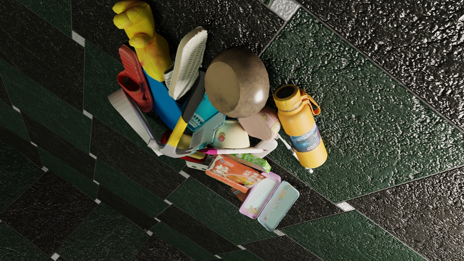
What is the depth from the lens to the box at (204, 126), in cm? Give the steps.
Edges: (207, 96), (178, 147)
Real size across the view ≈ 17.6 cm
Size in the image = sqrt((207 - 178)^2 + (147 - 96)^2) = 59 px
Focal length ≈ 330 px
Depth = focal length * real size / size in the image = 330 * 17.6 / 59 = 98.4 cm
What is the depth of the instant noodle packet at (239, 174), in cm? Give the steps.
Edges: (214, 159), (260, 182)
Real size across the view ≈ 16.5 cm
Size in the image = sqrt((260 - 214)^2 + (182 - 159)^2) = 51 px
Depth = focal length * real size / size in the image = 330 * 16.5 / 51 = 106.8 cm
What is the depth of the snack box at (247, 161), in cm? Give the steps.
Edges: (224, 153), (269, 171)
Real size across the view ≈ 15.5 cm
Size in the image = sqrt((269 - 224)^2 + (171 - 153)^2) = 48 px
Depth = focal length * real size / size in the image = 330 * 15.5 / 48 = 106.6 cm
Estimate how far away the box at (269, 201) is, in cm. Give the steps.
Edges: (280, 176), (250, 218)
Real size across the view ≈ 17.7 cm
Size in the image = sqrt((280 - 250)^2 + (218 - 176)^2) = 52 px
Depth = focal length * real size / size in the image = 330 * 17.7 / 52 = 112.3 cm
